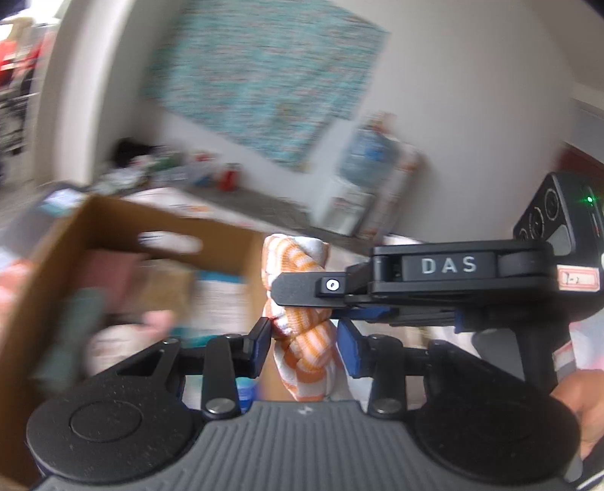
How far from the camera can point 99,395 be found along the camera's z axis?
0.05 metres

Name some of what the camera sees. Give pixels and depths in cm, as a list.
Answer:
- orange-and-white striped cloth [302, 332]: 13.5 cm
- open cardboard box [124, 234]: 35.4 cm
- stand [345, 210]: 192.3 cm

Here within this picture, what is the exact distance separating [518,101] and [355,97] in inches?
62.29

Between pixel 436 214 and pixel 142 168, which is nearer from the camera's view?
pixel 142 168

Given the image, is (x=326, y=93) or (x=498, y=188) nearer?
(x=326, y=93)

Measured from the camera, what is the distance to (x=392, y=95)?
67.66 inches

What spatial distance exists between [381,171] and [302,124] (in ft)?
2.05

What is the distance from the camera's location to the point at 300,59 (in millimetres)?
1530

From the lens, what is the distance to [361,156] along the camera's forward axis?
1747mm

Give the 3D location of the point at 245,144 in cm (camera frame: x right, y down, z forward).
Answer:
(-37.3, -67.8, 179.8)

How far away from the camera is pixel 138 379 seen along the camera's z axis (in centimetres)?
6.4

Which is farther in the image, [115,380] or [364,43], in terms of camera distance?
[364,43]

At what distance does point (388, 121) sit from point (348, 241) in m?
0.87

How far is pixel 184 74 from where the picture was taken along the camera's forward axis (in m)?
1.44

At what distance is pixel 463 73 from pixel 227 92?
173.4cm

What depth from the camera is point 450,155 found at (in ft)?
6.57

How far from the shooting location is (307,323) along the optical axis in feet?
0.44

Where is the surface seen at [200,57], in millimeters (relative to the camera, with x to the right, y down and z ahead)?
(-630, -1172, 1409)
